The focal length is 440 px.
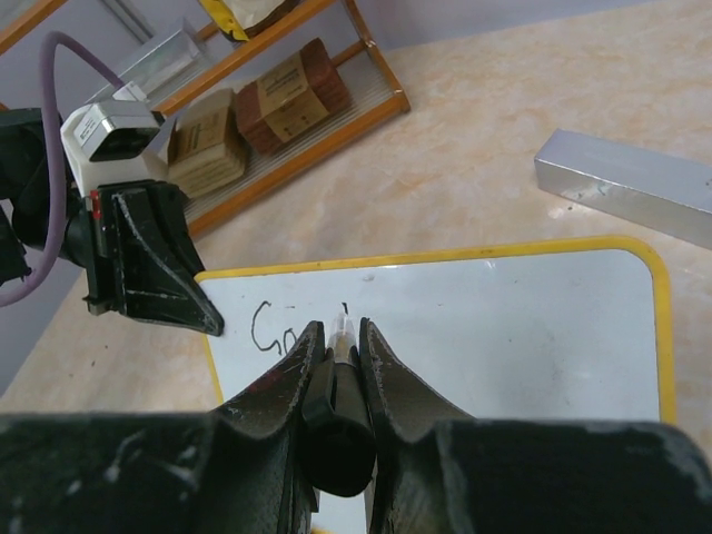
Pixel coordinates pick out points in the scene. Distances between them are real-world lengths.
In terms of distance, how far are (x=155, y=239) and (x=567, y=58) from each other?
0.468 m

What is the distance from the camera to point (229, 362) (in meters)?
0.327

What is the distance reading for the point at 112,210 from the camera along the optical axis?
324 mm

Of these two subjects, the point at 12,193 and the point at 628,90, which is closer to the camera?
the point at 12,193

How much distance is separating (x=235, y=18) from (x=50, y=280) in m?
0.561

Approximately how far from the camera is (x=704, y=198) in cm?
30.4

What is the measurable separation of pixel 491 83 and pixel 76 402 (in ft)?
2.205

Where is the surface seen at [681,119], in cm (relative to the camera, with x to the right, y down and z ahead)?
(29.1, -13.5, 38.5)

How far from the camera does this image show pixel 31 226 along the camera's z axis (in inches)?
13.44

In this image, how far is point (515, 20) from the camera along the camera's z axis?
545 millimetres

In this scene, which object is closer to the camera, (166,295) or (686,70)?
(166,295)

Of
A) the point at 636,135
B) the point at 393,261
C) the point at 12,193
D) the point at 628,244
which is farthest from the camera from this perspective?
the point at 636,135

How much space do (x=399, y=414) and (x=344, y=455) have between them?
0.019m

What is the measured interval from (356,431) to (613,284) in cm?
17.4

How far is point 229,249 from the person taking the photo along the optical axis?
1.931 ft

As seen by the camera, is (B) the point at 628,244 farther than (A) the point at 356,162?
No

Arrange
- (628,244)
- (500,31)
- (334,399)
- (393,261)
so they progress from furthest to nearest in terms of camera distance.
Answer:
(500,31)
(393,261)
(628,244)
(334,399)

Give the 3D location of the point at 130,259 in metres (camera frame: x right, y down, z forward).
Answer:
(-0.176, -0.009, 0.339)

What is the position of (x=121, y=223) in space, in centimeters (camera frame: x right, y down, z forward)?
(-17.7, -3.6, 32.7)

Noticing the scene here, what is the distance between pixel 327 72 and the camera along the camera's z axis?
0.547 m

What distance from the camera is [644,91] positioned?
0.415m

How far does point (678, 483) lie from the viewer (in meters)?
0.035

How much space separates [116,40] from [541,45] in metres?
0.738
